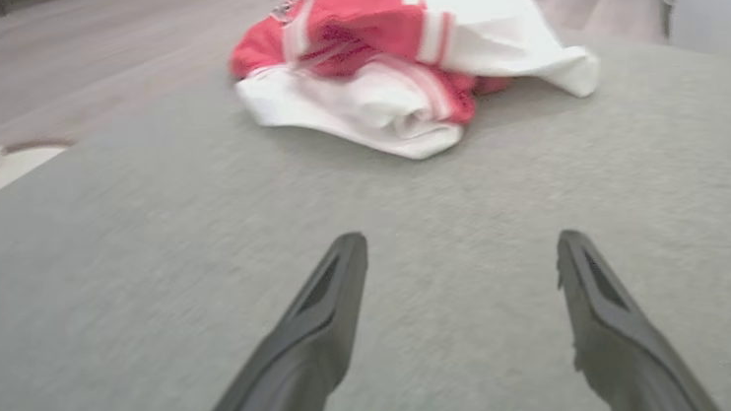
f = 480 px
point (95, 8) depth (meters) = 1.59
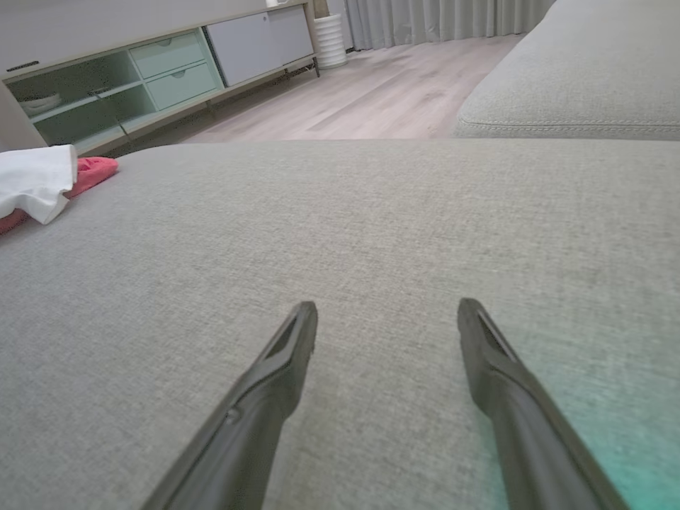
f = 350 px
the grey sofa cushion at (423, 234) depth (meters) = 0.15
